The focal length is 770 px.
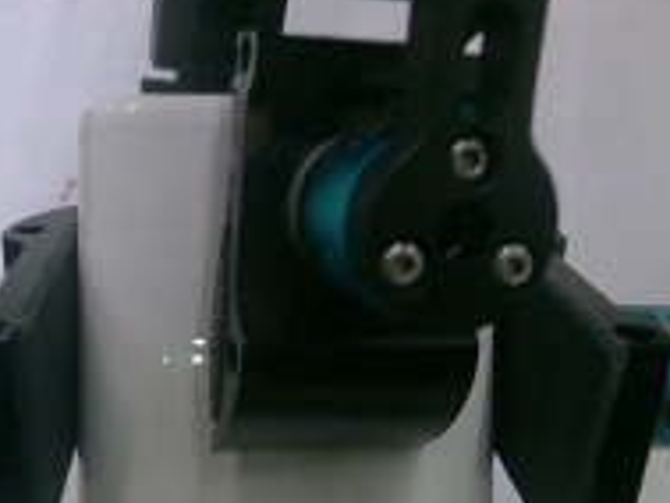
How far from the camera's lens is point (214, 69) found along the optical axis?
11.1 centimetres

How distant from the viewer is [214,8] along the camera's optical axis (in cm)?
11.4

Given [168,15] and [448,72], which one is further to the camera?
[168,15]

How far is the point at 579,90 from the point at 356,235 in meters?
0.218

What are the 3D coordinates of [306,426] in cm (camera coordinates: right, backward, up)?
(-0.3, -7.3, -1.7)

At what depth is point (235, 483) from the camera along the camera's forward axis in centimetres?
8.6

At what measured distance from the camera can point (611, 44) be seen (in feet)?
0.868

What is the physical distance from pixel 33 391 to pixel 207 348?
20 mm

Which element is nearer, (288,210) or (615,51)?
(288,210)

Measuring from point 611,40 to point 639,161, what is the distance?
0.137 ft

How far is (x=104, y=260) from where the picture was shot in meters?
0.082

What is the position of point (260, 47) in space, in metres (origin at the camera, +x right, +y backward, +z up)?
(-0.007, -0.072, 0.019)

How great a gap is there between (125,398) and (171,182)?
0.081 feet

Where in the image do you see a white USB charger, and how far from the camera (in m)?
(147,366), 0.083 m

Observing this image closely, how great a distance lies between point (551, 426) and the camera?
0.275 feet

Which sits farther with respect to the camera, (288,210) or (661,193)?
(661,193)

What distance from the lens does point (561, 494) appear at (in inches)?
3.27

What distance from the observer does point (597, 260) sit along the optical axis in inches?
9.66
